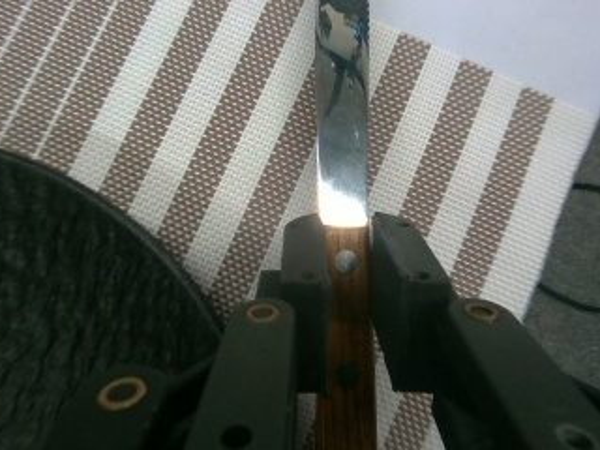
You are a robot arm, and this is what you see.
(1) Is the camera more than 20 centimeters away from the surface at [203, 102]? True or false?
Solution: False
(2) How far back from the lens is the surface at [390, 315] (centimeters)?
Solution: It's 8.0 centimeters away.
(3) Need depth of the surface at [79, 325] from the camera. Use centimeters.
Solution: Roughly 11.2 centimeters.
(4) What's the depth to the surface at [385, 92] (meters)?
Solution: 0.134 meters or so.
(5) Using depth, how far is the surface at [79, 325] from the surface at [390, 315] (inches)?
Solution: It's about 3.4 inches.
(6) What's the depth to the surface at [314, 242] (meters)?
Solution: That's 0.087 meters.
